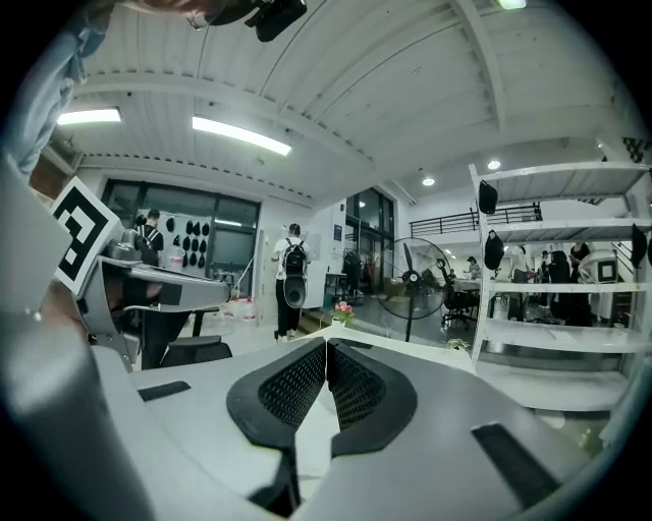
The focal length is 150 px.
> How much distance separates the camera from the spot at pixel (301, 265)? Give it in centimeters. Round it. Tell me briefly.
From the viewpoint of this photo, the spot at pixel (301, 265) is 204 cm away.
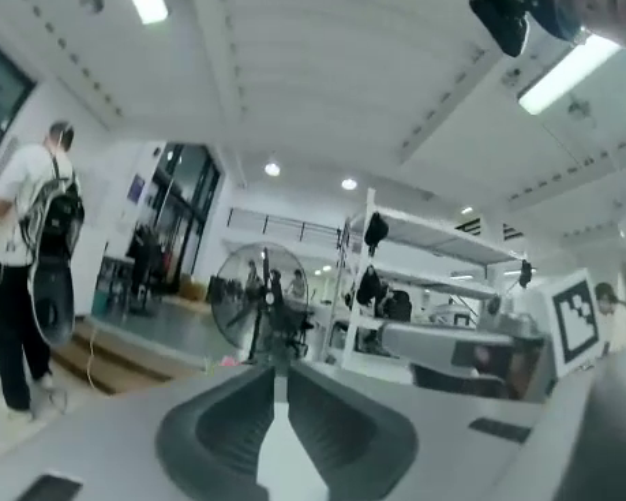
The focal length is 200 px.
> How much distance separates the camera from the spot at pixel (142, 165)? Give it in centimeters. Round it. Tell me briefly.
From the viewpoint of this photo, the spot at pixel (142, 165) is 265 cm away.
